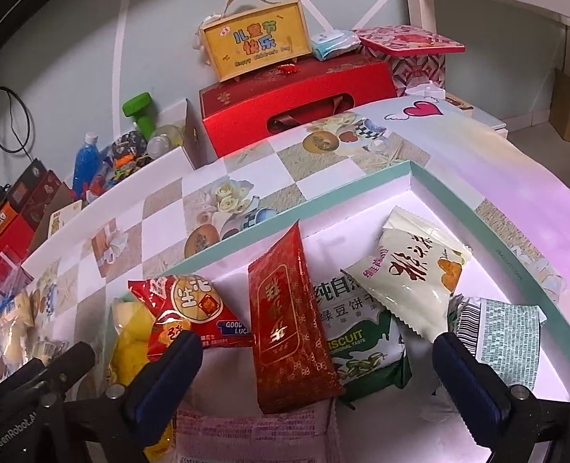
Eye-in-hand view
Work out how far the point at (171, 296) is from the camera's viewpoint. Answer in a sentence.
The point at (171, 296) lies at roughly 0.155 m from the camera.

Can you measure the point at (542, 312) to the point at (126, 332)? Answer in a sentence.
In the real scene, the point at (542, 312) and the point at (126, 332) are separated by 0.257 m, point to point.

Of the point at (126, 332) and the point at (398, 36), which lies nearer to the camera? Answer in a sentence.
Of the point at (126, 332) and the point at (398, 36), the camera is closer to the point at (126, 332).

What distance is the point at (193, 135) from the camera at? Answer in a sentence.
The distance from the camera to the point at (193, 135) is 0.479 m.

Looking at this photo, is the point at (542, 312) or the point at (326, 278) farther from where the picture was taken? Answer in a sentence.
Out of the point at (542, 312) and the point at (326, 278), the one further from the camera is the point at (326, 278).

